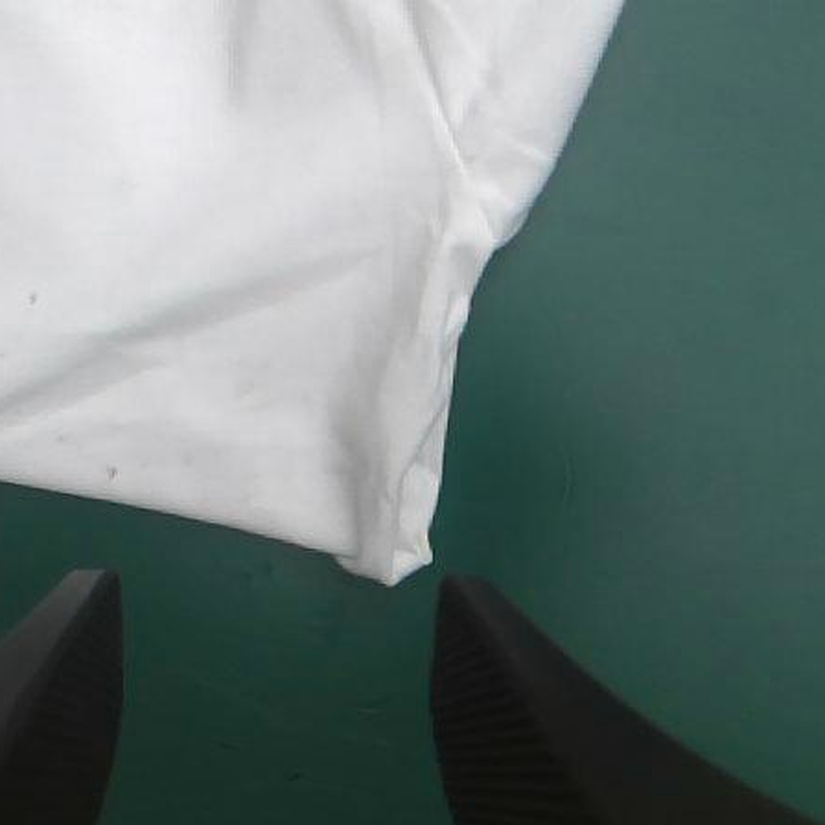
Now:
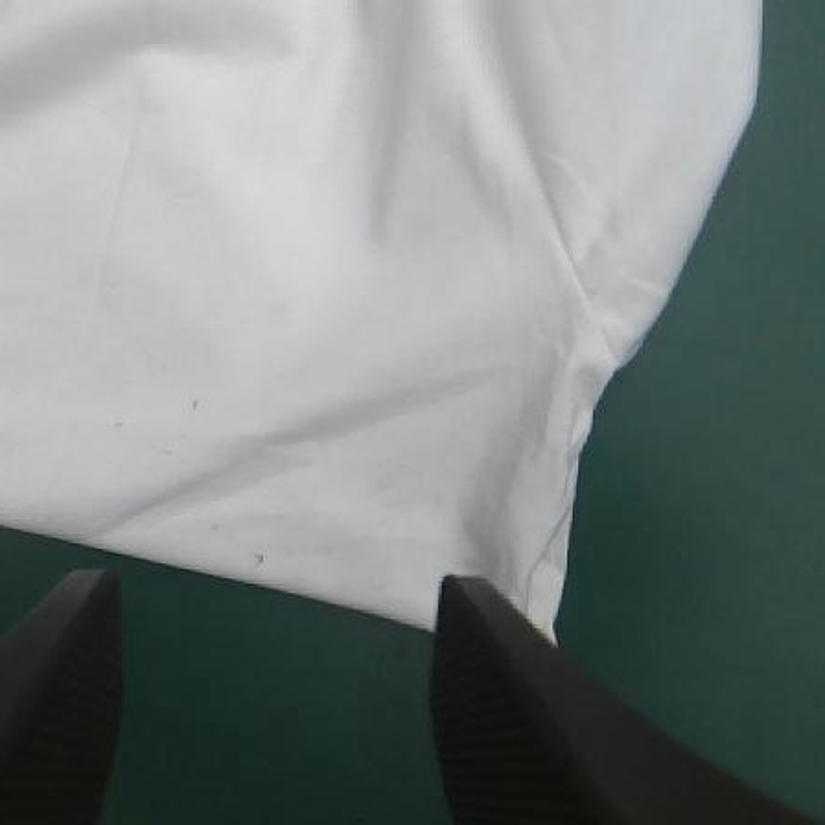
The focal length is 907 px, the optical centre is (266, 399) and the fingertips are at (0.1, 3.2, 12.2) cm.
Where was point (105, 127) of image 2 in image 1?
out of view
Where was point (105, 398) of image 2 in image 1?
out of view
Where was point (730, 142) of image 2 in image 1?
out of view
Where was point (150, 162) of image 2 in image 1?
out of view
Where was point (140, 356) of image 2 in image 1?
out of view
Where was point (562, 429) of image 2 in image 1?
[436, 317]
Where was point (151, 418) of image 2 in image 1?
out of view
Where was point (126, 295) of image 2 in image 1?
out of view
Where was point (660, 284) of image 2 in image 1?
[544, 148]
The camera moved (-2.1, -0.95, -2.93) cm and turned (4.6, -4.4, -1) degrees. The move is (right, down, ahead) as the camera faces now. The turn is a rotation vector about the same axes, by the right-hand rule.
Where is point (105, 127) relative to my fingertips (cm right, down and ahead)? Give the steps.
Same point in image 1: out of view, so can't triangulate
Estimated depth ≈ 28.1 cm
Right of the camera = (x - centre x) * depth / focal length = (105 - 266) * 28.1 / 907 = -5.0 cm
Down from the camera = (y - centre y) * depth / focal length = (127 - 399) * 28.1 / 907 = -8.4 cm
Offset = (right, down, depth) - fingertips = (-5.0, -8.4, 28.1) - (0.1, 3.2, 12.2) = (-5.1, -11.6, 15.9) cm
Between the fingers? no
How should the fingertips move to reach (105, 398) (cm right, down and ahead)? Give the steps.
Same point in image 1: out of view, so can't triangulate
Estimated depth ≈ 28.2 cm
Right of the camera = (x - centre x) * depth / focal length = (105 - 266) * 28.2 / 907 = -5.0 cm
Down from the camera = (y - centre y) * depth / focal length = (398 - 399) * 28.2 / 907 = 0.0 cm
Offset = (right, down, depth) - fingertips = (-5.0, 0.0, 28.2) - (0.1, 3.2, 12.2) = (-5.1, -3.2, 16.0) cm
Between the fingers? no
